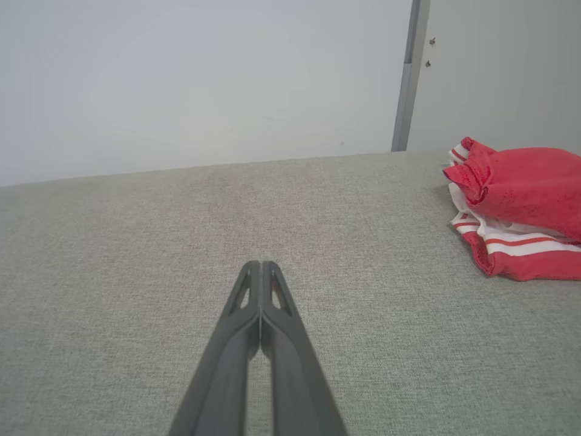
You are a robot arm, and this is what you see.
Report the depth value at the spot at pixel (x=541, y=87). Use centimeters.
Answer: 67.5 centimeters.
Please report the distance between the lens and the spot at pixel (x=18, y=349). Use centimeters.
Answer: 18.9 centimeters.
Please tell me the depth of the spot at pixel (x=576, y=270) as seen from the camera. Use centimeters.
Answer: 23.9 centimeters.
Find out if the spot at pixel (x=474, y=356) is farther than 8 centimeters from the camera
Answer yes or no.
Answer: Yes.
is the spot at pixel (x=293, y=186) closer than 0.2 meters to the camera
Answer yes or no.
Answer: No.
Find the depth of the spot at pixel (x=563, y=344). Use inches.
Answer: 7.6 inches.
